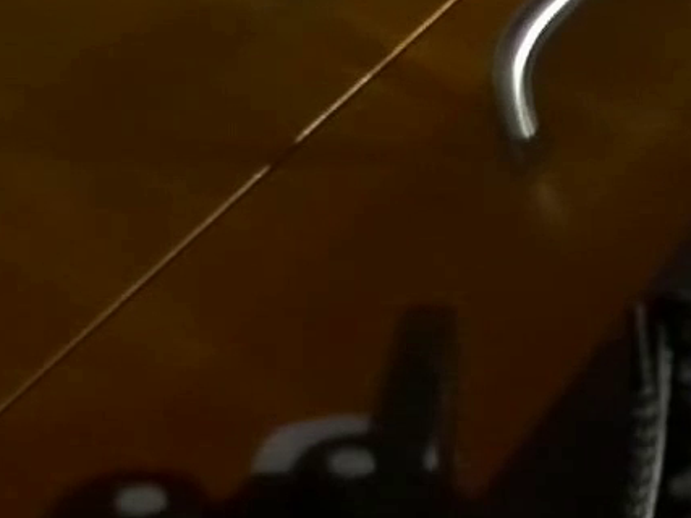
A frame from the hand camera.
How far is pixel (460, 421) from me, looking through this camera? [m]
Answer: Around 0.238 meters.
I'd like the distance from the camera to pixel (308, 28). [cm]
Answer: Around 35.6 centimeters.
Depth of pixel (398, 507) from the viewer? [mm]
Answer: Around 110 millimeters.
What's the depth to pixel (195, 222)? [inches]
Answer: Around 12.1 inches.
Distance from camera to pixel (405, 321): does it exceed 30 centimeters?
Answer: No.
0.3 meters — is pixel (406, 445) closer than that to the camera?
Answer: Yes.
